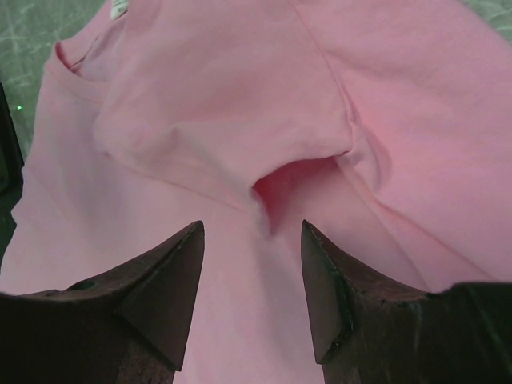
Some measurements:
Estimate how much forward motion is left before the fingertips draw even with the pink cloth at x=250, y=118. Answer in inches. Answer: roughly 2.8 inches
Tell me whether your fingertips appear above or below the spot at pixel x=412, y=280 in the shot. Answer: above
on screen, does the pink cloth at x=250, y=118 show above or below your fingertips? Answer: above
